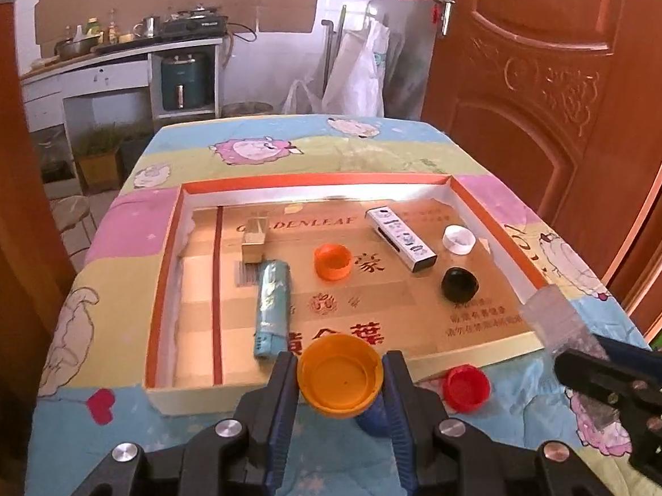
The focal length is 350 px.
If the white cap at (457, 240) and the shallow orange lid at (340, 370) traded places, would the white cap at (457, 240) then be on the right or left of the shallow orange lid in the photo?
Left
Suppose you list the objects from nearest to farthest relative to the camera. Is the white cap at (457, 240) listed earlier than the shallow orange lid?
No
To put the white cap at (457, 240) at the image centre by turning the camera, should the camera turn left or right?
Right
